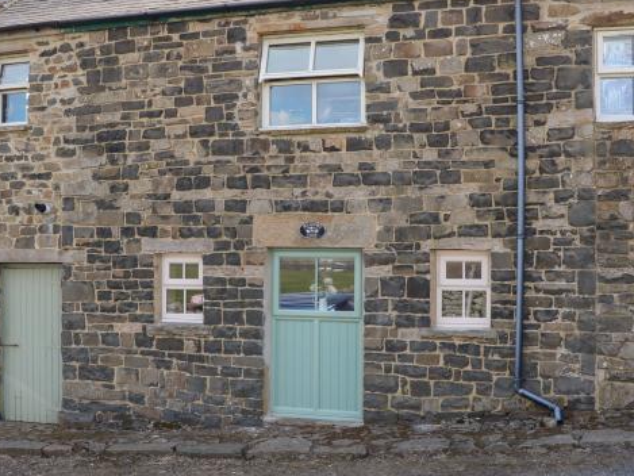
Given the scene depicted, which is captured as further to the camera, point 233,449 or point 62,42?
point 62,42

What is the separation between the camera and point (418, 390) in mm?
8673

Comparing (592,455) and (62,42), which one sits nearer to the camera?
(592,455)

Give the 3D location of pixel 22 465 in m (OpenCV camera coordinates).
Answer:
(-3.46, 2.67, 8.28)

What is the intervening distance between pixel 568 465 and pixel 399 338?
240cm

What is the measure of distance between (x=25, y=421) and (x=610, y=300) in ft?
26.7

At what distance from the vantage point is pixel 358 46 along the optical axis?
8.93m

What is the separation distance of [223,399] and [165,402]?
33.4 inches

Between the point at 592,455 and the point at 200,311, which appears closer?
the point at 592,455

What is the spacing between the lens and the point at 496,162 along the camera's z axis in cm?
848

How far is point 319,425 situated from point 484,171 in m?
3.73

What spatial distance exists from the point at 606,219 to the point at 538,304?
1.24m

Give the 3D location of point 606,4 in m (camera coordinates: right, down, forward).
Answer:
(3.31, -2.67, 8.27)

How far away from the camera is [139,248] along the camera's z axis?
9589 mm

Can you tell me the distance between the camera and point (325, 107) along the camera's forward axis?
29.6 feet

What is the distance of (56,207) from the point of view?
392 inches

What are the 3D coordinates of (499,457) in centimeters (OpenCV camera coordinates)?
(186, 224, 742)

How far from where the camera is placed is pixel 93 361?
9800 mm

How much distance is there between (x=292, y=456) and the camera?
7986mm

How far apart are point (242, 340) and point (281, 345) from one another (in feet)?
1.67

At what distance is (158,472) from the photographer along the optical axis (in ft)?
25.4
